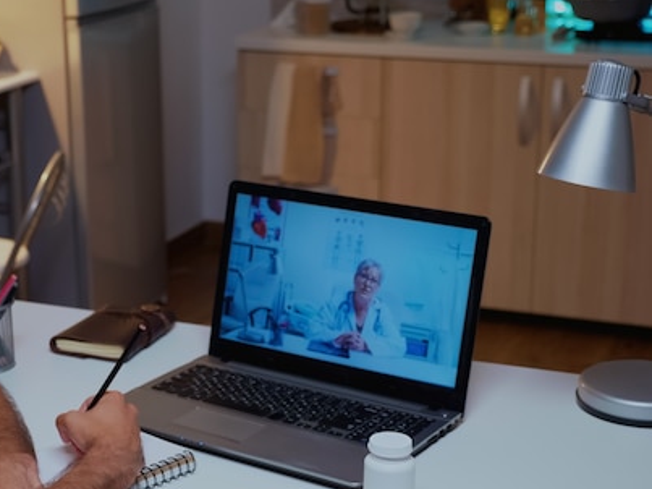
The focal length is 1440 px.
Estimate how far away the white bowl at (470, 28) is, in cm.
438.3
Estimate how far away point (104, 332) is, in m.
2.119
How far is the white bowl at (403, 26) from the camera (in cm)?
433.2
